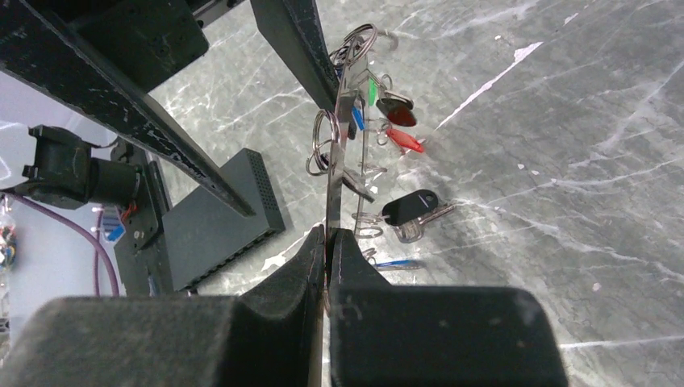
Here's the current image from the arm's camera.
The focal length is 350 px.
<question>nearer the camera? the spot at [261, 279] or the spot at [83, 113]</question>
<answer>The spot at [83, 113].</answer>
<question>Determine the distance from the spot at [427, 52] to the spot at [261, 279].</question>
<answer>About 27.9 centimetres.</answer>
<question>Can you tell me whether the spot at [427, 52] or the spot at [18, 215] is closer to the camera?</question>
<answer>The spot at [427, 52].</answer>
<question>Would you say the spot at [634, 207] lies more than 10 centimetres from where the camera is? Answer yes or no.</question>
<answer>Yes.</answer>
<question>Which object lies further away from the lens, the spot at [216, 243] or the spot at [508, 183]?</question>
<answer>The spot at [216, 243].</answer>
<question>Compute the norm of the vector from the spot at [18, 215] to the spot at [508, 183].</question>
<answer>About 98.2 centimetres.</answer>
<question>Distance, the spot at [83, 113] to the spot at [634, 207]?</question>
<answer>About 29.3 centimetres.</answer>
